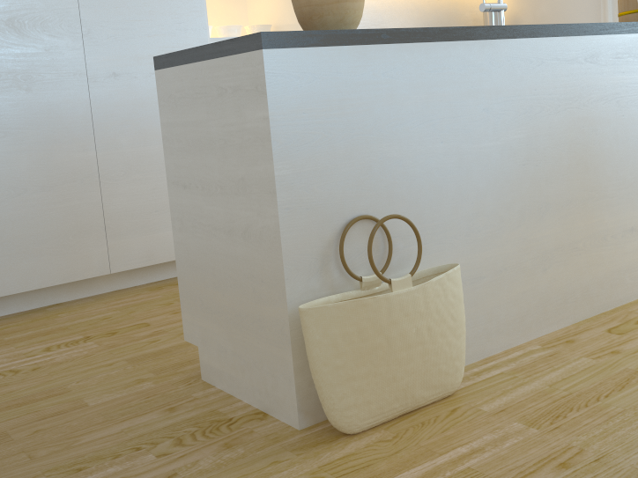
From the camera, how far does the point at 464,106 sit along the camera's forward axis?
215cm

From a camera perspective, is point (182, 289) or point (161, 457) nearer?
point (161, 457)

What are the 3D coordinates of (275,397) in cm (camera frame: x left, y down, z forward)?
(11, 39, 199)

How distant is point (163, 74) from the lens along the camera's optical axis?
7.21ft

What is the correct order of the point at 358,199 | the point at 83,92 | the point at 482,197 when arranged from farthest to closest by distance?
the point at 83,92 > the point at 482,197 > the point at 358,199

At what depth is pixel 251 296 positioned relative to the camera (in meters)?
2.00

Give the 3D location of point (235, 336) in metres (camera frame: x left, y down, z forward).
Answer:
(0.22, 0.26, 2.11)

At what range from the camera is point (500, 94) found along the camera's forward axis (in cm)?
223

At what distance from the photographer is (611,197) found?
2580 mm

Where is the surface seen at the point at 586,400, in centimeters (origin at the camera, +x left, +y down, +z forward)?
(-65, 39, 193)

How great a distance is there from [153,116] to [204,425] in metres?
1.89

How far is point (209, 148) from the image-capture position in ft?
6.71

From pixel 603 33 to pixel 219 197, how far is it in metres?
1.38

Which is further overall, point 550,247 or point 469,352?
point 550,247

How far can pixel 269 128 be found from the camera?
1790 mm

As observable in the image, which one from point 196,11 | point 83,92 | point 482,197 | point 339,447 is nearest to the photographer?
point 339,447

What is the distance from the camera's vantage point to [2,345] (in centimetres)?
288

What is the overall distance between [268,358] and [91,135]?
1.79 m

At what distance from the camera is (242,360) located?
2.10 m

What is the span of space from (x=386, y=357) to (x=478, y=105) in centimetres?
78

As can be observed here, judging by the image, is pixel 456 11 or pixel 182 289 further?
pixel 456 11

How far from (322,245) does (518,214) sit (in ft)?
2.36

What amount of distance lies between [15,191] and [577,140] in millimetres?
2203
